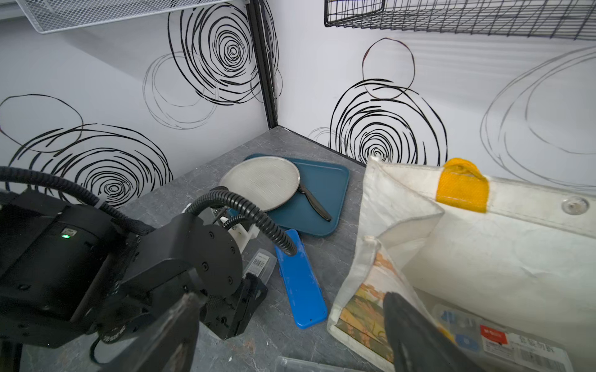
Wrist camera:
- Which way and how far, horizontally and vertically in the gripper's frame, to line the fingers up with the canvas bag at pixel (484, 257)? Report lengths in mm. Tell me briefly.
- Shift 187 mm to the right and 62 mm down.
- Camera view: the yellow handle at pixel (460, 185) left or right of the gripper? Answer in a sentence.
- From the hand's current position, the yellow handle at pixel (460, 185) is to the right.
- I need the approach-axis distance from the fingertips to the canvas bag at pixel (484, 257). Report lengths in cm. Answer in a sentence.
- The forward distance from the fingertips along the gripper's axis to the canvas bag at pixel (484, 257) is 9.2 cm.
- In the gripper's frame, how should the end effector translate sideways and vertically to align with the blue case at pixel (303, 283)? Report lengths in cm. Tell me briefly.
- It's 1.6 cm to the right and 19.4 cm down.
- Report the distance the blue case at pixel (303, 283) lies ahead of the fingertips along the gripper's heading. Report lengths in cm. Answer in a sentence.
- Along the gripper's pointing direction, the blue case at pixel (303, 283) lies ahead of the fingertips by 17.1 cm.
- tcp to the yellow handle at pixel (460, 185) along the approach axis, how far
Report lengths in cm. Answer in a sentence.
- The remaining forward travel before the fingers are even with the yellow handle at pixel (460, 185) is 11.5 cm.
